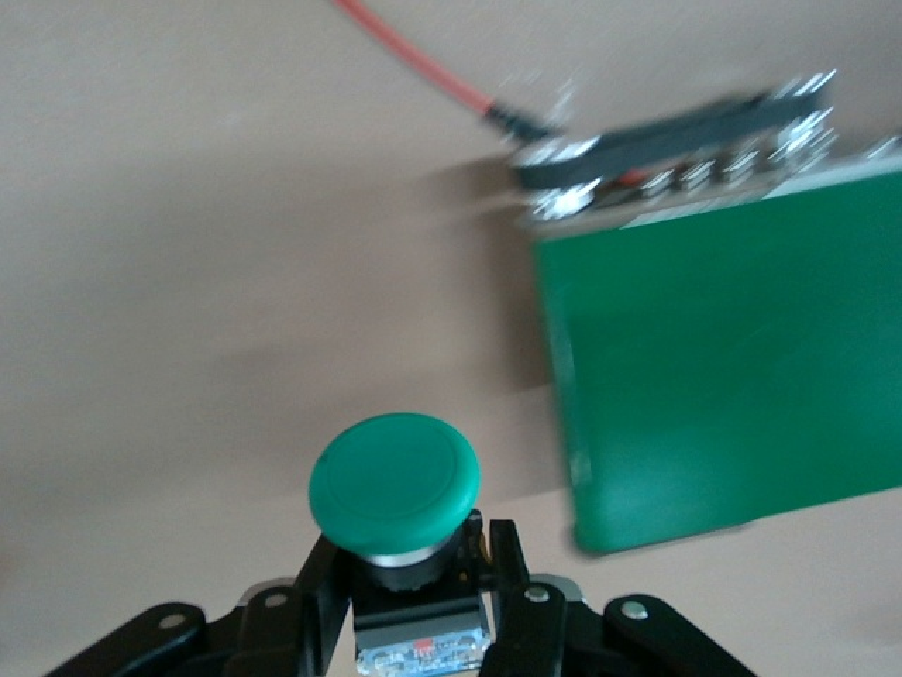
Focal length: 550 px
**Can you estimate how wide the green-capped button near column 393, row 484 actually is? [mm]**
39

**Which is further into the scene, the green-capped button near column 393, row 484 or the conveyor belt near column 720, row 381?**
conveyor belt

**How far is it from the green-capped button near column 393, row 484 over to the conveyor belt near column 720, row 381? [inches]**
5.8

